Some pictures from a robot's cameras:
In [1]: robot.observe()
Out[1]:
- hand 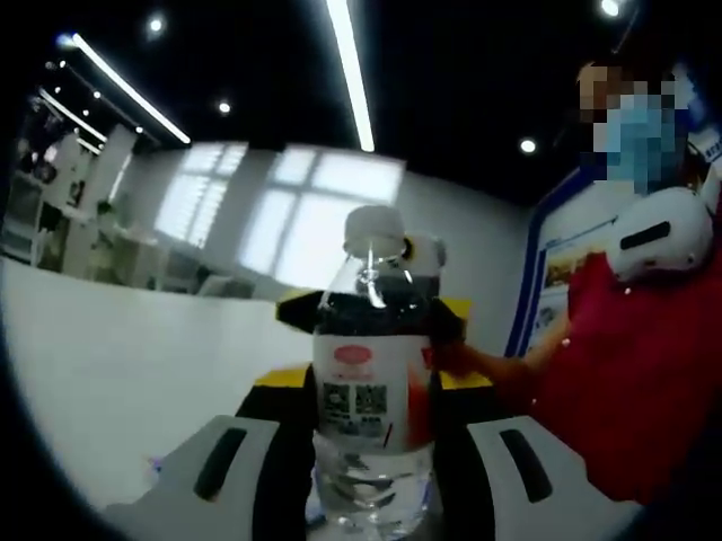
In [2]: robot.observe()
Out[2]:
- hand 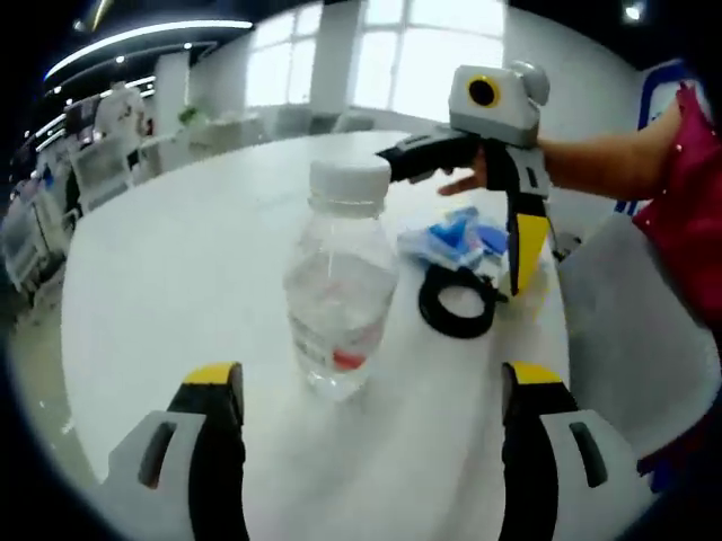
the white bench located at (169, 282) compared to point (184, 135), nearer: The white bench located at (169, 282)
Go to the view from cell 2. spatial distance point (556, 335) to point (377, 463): 0.29 meters
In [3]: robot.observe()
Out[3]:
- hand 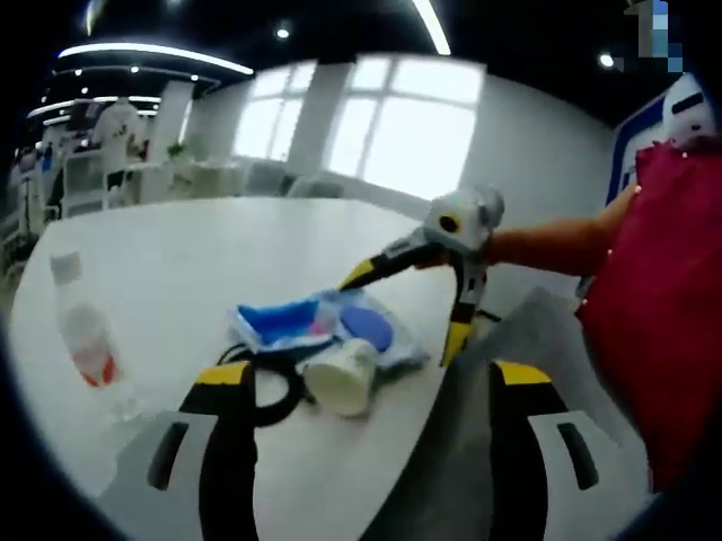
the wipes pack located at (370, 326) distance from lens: 0.39 meters
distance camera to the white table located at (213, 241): 0.54 meters
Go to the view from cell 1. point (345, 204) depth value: 2.69 meters
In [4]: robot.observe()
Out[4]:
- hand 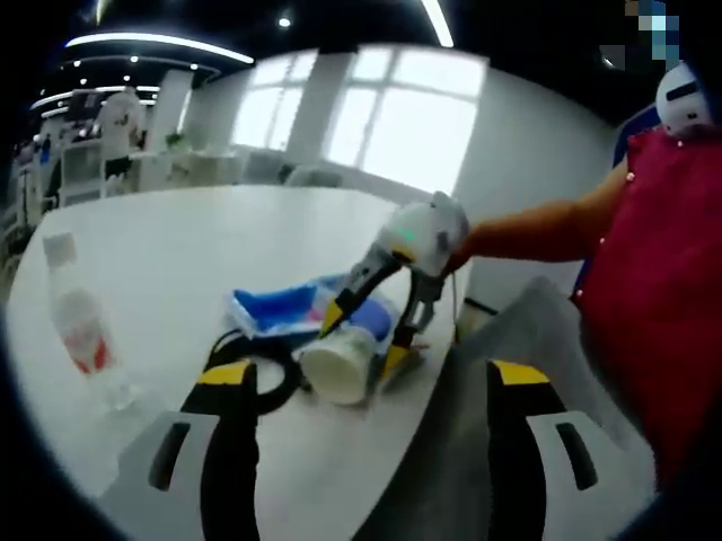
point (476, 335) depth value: 0.35 meters
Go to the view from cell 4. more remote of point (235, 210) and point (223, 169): Point (223, 169)
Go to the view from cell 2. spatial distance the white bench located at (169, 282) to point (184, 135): 2.99 meters
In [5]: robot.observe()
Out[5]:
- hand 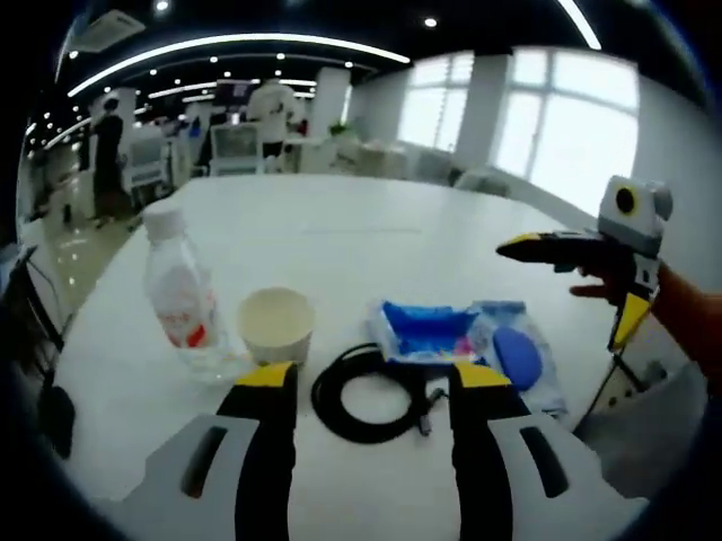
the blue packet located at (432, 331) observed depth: 0.26 meters
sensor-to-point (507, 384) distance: 0.08 meters
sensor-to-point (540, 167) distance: 1.91 meters
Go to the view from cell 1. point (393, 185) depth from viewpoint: 2.68 meters
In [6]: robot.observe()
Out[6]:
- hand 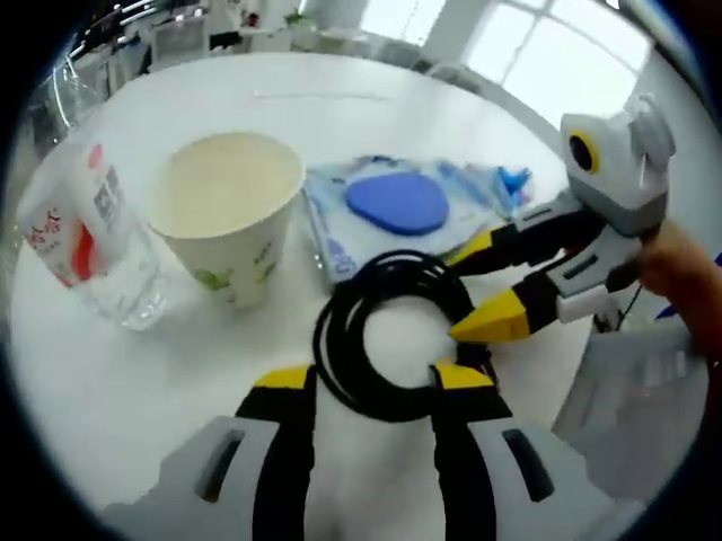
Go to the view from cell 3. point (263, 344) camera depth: 0.25 meters
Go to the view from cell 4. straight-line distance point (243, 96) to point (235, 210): 4.24 meters
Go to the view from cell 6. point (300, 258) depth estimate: 0.16 meters
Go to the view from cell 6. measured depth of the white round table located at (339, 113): 0.31 meters
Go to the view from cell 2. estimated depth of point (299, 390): 0.18 meters
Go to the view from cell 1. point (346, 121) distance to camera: 2.56 meters
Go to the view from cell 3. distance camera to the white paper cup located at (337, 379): 0.22 meters
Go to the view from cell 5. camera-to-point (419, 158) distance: 2.38 meters
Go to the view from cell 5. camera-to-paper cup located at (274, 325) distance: 0.18 meters
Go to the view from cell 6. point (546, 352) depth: 0.18 meters
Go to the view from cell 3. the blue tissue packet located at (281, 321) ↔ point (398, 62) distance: 3.18 meters
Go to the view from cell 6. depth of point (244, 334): 0.12 meters
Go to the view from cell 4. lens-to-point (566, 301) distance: 0.21 meters
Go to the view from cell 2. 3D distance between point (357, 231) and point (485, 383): 0.21 meters
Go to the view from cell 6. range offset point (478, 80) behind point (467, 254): 1.66 meters
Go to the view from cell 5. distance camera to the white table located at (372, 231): 0.56 meters
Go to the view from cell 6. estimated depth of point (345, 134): 0.28 meters
